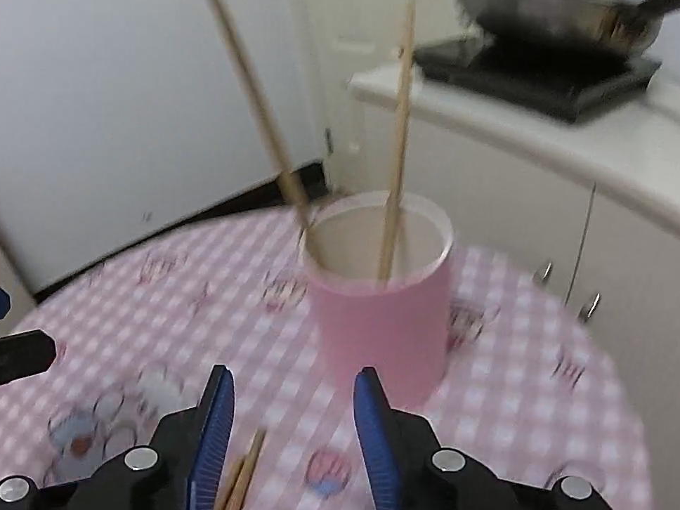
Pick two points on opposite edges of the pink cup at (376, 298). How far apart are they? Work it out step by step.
True size ≈ 7.3 cm
Edges: (308, 295), (449, 303)
Size in the image = √((449 - 308)² + (303 - 295)²) = 141 px
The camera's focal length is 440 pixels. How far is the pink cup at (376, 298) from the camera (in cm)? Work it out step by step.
Distance = focal length · true size / size in the image = 440 · 7.3 / 141 = 22.8 cm
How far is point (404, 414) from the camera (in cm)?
9.8
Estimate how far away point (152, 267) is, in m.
0.438
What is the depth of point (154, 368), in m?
0.327
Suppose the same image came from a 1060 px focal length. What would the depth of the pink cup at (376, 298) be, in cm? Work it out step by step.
Distance = focal length · true size / size in the image = 1060 · 7.3 / 141 = 54.9 cm
